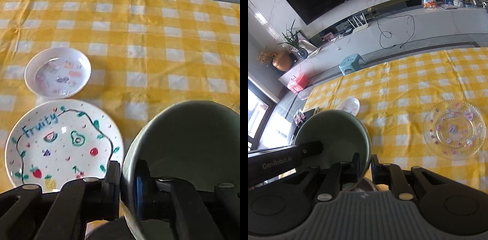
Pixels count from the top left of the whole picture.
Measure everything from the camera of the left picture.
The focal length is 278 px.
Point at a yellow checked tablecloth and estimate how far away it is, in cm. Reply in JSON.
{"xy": [166, 31], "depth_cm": 47.2}
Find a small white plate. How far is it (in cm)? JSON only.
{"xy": [58, 73], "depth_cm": 39.8}
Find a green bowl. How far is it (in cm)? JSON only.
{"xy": [204, 147], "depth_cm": 17.1}
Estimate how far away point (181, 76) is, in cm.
41.8
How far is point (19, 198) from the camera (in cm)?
8.5
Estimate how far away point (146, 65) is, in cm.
42.4
